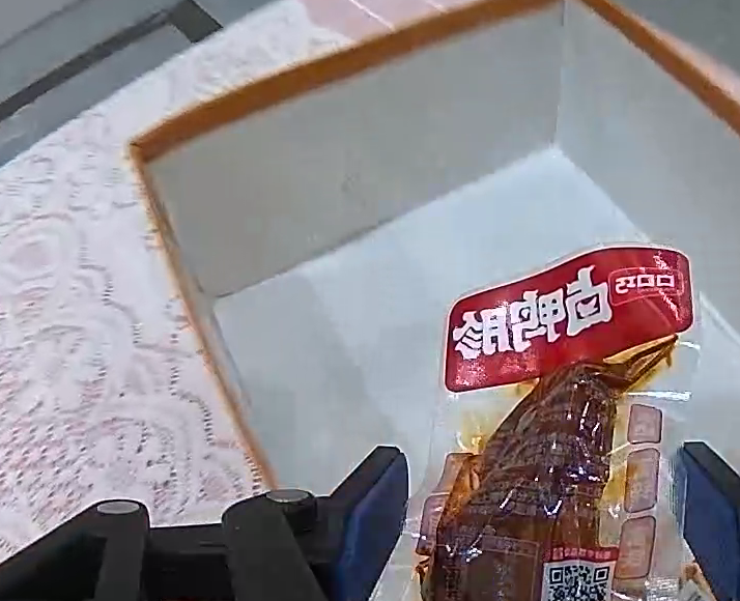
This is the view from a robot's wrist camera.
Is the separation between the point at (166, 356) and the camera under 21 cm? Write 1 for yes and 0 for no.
0
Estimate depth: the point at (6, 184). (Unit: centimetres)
43
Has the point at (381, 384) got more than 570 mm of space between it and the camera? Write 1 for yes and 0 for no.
0
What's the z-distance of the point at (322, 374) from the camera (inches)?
13
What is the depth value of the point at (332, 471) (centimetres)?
30
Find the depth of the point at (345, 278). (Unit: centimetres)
36
